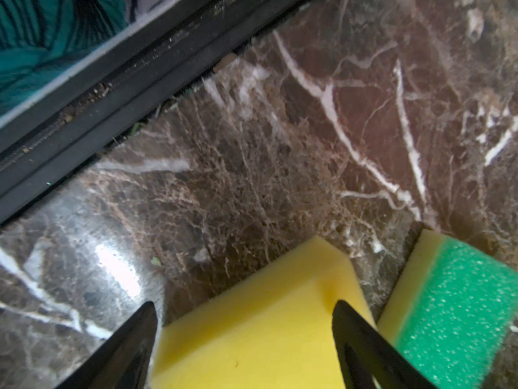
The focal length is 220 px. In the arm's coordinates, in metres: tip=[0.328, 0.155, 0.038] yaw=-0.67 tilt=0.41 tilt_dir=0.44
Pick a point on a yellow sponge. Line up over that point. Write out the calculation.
Yellow sponge: pixel (258, 320)
Spot straight below the gripper: (239, 310)
Offset right in the image: about 0.007 m
Offset up in the image: about -0.002 m
Image right, in the arm's axes = (cos(yaw), sin(yaw)) = (cos(-0.67), sin(-0.67)) = (0.784, -0.621)
Image up, in the arm's axes = (-sin(yaw), cos(yaw)) = (0.621, 0.784)
Move = offset right * image right + offset up * image up = 0.007 * (0.784, -0.621) + (-0.002) * (0.621, 0.784) = (0.004, -0.006) m
Target = tip + move = (0.328, 0.155) + (0.004, -0.006) = (0.332, 0.149) m
Distance to move = sqrt(0.004^2 + (-0.006)^2) = 0.007 m
Already lined up (within 0.02 m)? 0.007 < 0.02, so yes
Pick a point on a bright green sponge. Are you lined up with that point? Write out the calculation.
Bright green sponge: pixel (456, 303)
Spot straight below the gripper: (239, 310)
Offset right in the image: about 0.124 m
Offset up in the image: about -0.014 m, ignoring height (the point only appears above the landing spot because of the viewpoint)
Image right, in the arm's axes = (cos(yaw), sin(yaw)) = (cos(-0.67), sin(-0.67)) = (0.784, -0.621)
Image up, in the arm's axes = (-sin(yaw), cos(yaw)) = (0.621, 0.784)
Move = offset right * image right + offset up * image up = 0.124 * (0.784, -0.621) + (-0.014) * (0.621, 0.784) = (0.089, -0.088) m
Target = tip + move = (0.328, 0.155) + (0.089, -0.088) = (0.417, 0.067) m
Distance to move = sqrt(0.089^2 + (-0.088)^2) = 0.125 m
Lined up (within 0.02 m)? 0.125 >= 0.02, so no
